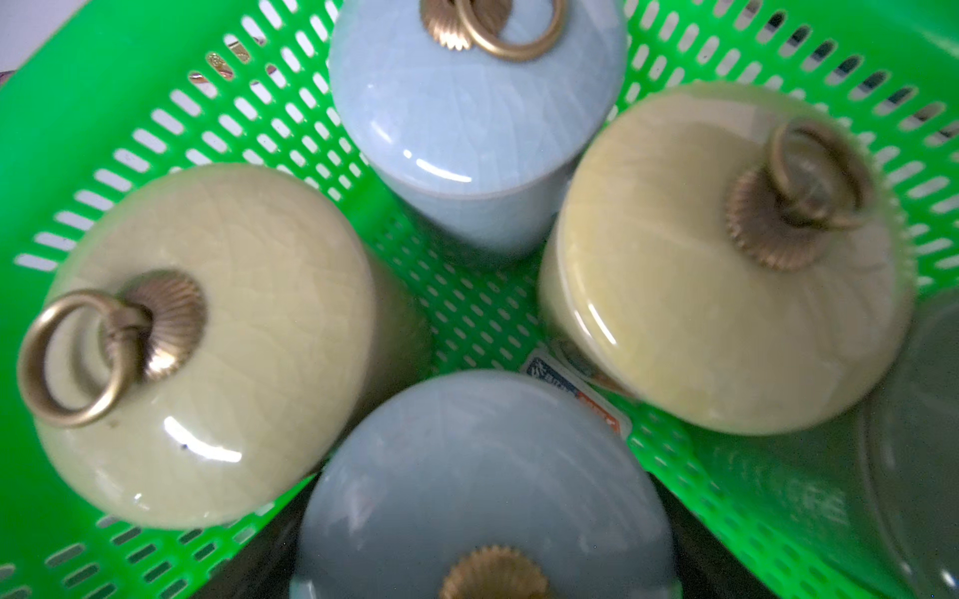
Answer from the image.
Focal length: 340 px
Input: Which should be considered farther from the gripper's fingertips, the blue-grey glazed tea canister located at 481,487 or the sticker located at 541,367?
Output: The sticker
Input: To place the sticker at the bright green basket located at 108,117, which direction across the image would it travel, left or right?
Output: Left
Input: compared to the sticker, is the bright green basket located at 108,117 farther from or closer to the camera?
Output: Closer
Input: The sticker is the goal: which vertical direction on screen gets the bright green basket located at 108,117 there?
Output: Down
